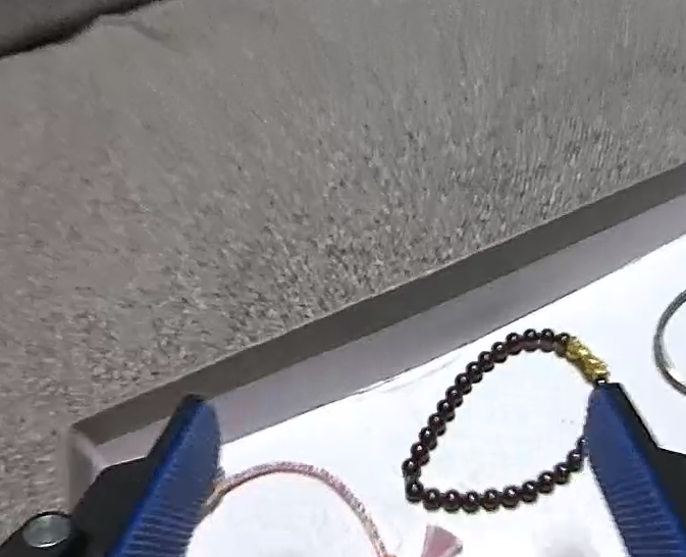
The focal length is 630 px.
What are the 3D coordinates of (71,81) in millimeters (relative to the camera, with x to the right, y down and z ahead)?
(-207, -144, 426)

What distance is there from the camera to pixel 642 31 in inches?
13.30

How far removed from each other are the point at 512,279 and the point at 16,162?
31.8 centimetres

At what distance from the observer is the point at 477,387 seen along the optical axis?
198 millimetres

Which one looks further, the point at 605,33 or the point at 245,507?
the point at 605,33

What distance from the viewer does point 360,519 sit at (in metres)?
0.176

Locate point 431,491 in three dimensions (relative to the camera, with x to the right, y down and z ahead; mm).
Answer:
(25, 62, 173)

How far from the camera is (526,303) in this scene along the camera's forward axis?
0.206 m

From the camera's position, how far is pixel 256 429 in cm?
19.9

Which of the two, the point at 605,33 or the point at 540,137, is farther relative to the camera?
the point at 605,33

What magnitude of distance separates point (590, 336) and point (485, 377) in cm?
3.9

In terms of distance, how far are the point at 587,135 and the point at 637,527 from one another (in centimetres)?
22.8

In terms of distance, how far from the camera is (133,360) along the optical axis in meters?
0.235

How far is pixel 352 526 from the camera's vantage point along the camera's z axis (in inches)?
6.88

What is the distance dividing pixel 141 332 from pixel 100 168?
5.30 inches

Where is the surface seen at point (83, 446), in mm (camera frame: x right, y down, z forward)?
(-82, 53, 180)

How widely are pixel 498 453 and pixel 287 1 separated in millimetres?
387

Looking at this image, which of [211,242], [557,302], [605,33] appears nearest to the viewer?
[557,302]

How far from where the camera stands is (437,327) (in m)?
0.199

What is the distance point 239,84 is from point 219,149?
69 millimetres

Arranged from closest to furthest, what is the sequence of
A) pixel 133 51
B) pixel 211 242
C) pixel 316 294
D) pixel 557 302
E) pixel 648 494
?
1. pixel 648 494
2. pixel 557 302
3. pixel 316 294
4. pixel 211 242
5. pixel 133 51

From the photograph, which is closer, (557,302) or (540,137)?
(557,302)

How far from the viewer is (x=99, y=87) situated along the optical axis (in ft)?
1.338
